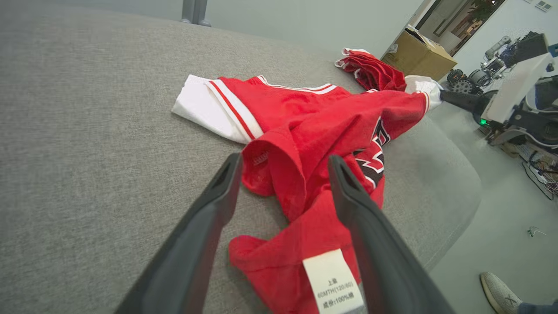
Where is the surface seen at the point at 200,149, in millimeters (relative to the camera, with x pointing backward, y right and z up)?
(-181, -66, 1)

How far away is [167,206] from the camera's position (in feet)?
0.478

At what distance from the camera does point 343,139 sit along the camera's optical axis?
0.164m

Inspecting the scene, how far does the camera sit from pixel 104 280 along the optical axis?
11.2 cm

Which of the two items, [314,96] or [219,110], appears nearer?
[219,110]

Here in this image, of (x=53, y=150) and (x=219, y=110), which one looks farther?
(x=219, y=110)

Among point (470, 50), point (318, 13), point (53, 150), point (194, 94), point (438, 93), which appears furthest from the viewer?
point (470, 50)

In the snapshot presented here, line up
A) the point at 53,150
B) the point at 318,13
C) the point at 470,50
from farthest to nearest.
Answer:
the point at 470,50 > the point at 318,13 > the point at 53,150

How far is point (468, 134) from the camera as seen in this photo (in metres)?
1.778

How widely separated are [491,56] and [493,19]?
716 millimetres

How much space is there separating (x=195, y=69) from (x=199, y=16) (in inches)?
18.88

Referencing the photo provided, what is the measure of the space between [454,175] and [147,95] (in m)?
0.478

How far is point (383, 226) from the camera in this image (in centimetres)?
6.7

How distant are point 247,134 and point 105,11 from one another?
0.897 feet

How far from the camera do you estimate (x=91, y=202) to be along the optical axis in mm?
129

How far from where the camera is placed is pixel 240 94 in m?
0.212

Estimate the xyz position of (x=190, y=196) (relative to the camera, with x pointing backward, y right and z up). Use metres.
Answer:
(-0.156, -0.064, -0.034)

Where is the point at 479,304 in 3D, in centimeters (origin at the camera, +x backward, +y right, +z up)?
(-62.9, 64.2, -49.0)

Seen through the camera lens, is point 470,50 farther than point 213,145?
Yes

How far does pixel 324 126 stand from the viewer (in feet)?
0.559

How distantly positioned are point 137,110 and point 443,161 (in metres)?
0.468

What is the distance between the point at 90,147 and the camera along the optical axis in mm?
147

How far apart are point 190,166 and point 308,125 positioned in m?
0.101
